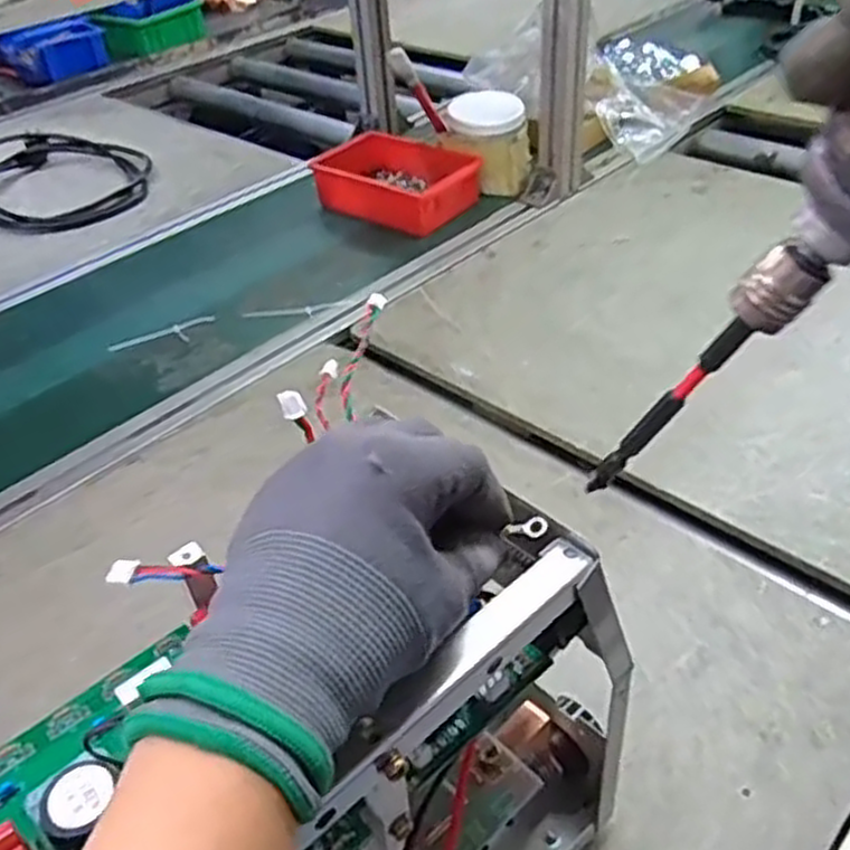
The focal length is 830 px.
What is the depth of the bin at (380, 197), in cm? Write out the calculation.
Edges: (310, 161), (474, 204)
Actual size: about 22.4 cm
Apparent size = sqrt((474 - 310)^2 + (204 - 161)^2) = 170 px
Depth = focal length * actual size / apparent size = 830 * 22.4 / 170 = 109.4 cm
